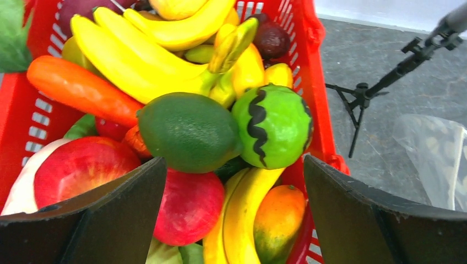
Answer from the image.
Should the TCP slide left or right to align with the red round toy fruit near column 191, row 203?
Left.
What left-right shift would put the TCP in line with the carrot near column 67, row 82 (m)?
Left by 0.159 m.
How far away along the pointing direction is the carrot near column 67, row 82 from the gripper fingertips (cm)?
Around 10.0 cm.
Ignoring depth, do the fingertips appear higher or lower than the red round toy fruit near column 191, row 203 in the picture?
Higher.
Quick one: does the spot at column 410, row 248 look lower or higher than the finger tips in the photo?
Lower.
